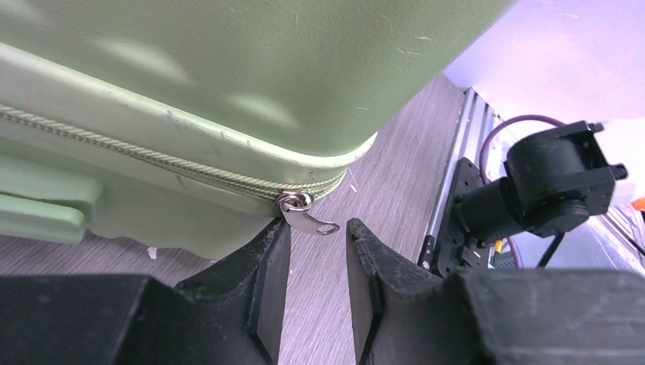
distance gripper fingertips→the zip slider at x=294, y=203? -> 2.9 centimetres
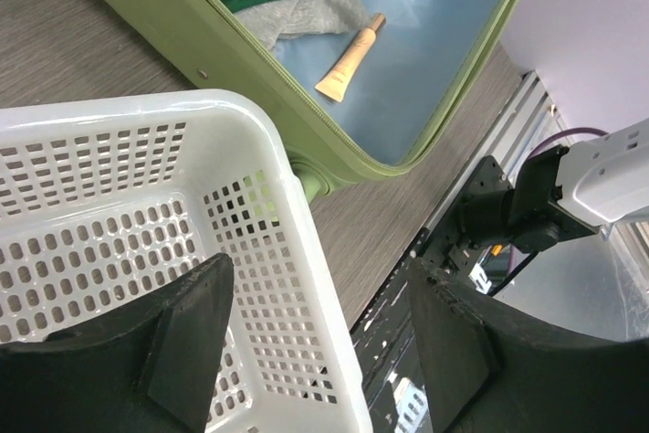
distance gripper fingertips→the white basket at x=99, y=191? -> 19.0 centimetres
